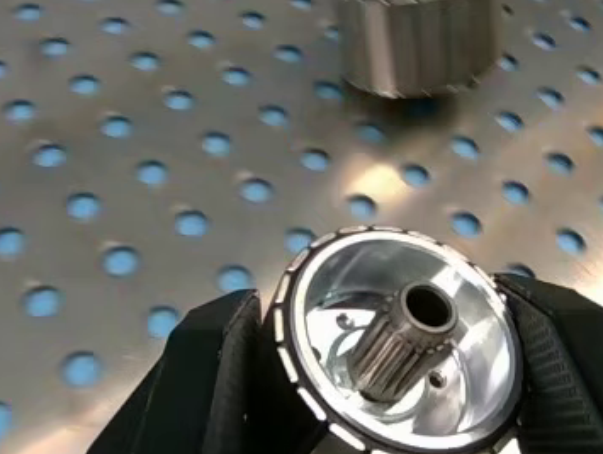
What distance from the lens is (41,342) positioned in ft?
0.395

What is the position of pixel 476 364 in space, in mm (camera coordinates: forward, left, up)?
(95, -25, -20)

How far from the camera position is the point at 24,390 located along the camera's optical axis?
115 mm

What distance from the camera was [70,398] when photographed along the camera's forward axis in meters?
0.115

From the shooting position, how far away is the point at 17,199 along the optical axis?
137 mm

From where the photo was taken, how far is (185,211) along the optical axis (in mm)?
140

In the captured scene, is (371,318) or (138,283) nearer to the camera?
(371,318)

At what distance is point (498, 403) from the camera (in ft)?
0.291

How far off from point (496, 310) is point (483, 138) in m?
0.076

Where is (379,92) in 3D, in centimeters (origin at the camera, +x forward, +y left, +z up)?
(15.7, -1.8, 3.2)

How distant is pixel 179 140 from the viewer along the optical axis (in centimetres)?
15.1

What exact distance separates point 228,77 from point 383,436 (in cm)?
10.7

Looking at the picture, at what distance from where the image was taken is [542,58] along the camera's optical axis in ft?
0.599

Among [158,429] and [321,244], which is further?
[321,244]

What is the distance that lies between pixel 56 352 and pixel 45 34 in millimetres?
87

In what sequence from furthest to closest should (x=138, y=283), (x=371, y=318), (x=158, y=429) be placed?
(x=138, y=283) > (x=371, y=318) > (x=158, y=429)

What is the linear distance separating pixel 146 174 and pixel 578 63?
122 mm

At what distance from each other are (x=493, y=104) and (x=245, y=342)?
10.4cm

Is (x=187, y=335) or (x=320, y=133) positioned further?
(x=320, y=133)

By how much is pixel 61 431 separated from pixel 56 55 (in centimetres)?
9.3

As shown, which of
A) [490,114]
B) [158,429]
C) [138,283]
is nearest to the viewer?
[158,429]

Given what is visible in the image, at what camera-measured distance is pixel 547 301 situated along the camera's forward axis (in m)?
0.091

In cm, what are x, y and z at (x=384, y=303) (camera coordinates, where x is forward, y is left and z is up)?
(10.4, -1.3, -1.2)
